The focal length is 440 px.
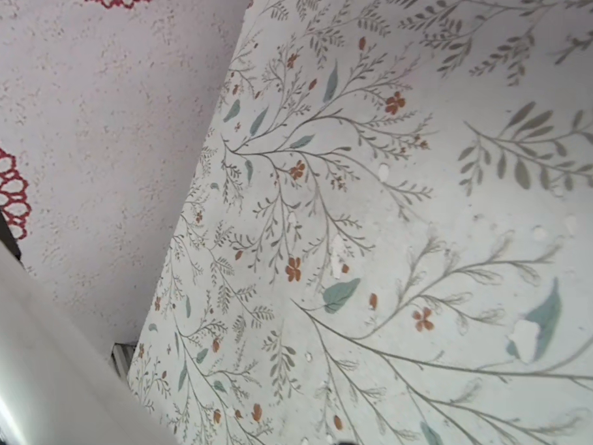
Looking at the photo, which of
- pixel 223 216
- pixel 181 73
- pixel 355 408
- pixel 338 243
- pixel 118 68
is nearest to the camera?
pixel 355 408

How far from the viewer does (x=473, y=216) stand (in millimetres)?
249

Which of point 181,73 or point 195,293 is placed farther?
point 181,73

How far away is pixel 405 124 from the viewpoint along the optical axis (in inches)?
11.62

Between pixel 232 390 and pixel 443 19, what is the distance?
0.287 metres

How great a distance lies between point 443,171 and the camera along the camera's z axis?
26.7 cm

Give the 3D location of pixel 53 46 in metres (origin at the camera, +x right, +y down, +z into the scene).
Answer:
(-0.284, -0.196, 0.461)

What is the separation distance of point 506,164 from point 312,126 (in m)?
0.156

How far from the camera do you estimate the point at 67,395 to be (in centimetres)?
7.4

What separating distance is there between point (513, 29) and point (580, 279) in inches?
4.77

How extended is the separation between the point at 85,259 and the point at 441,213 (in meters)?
0.462

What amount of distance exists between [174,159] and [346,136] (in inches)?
12.83

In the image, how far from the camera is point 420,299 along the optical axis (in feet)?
0.853

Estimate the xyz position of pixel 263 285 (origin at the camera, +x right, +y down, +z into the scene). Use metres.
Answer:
(-0.029, 0.048, 0.365)

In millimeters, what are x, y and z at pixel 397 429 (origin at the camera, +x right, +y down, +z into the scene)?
(48, 101, 251)

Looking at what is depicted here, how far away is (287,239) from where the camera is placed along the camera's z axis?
355 mm

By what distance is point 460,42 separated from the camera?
27.9 centimetres

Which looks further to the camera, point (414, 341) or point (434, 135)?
point (434, 135)

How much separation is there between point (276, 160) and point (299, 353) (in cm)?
15.7

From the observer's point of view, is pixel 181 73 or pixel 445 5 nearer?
pixel 445 5

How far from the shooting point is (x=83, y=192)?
524mm

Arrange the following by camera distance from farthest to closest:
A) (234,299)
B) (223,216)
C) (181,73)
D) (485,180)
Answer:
(181,73), (223,216), (234,299), (485,180)

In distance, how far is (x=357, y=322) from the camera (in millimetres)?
286
